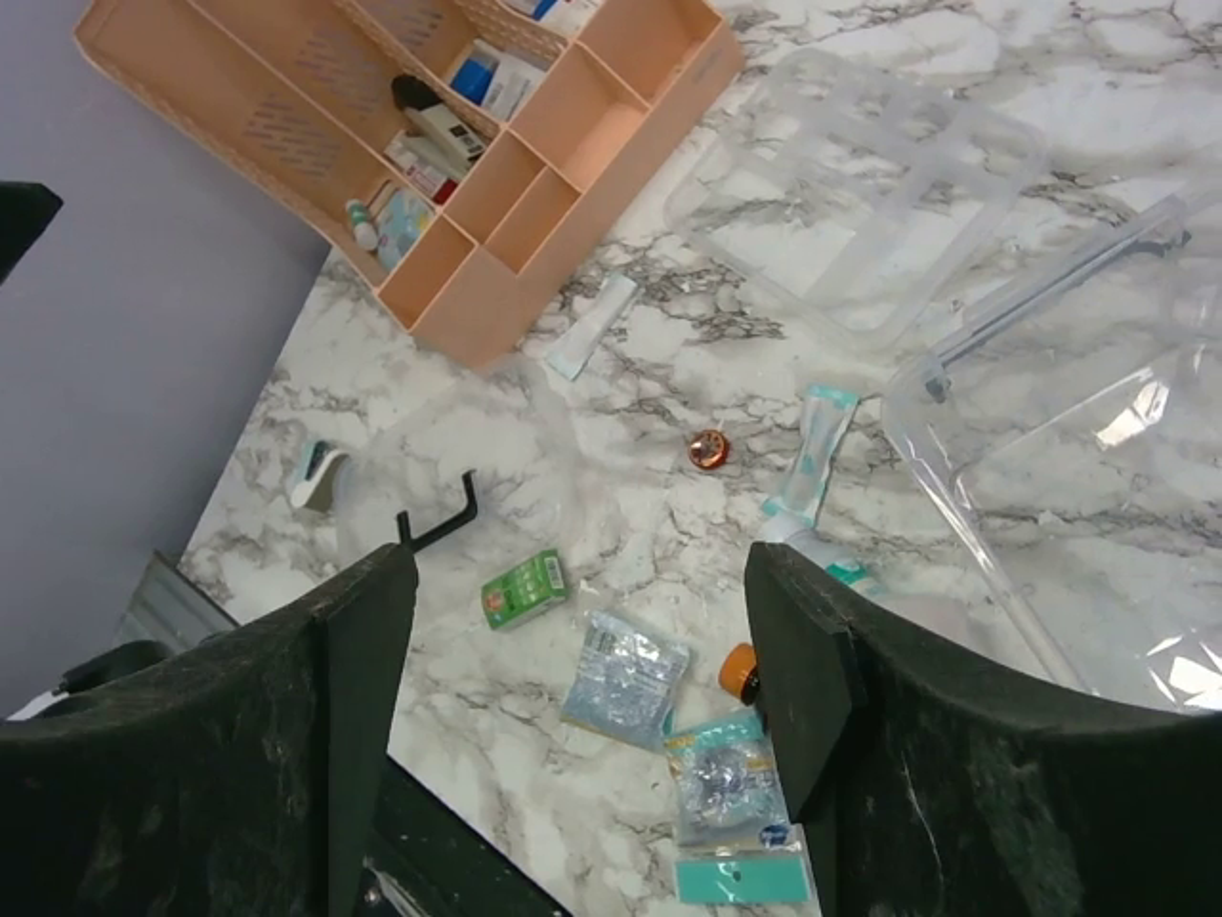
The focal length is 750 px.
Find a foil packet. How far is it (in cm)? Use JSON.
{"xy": [625, 677], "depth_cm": 45.2}
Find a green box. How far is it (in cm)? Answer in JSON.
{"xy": [524, 589], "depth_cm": 50.4}
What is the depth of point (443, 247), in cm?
58.9
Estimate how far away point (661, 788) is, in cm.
43.6
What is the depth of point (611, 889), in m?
0.433
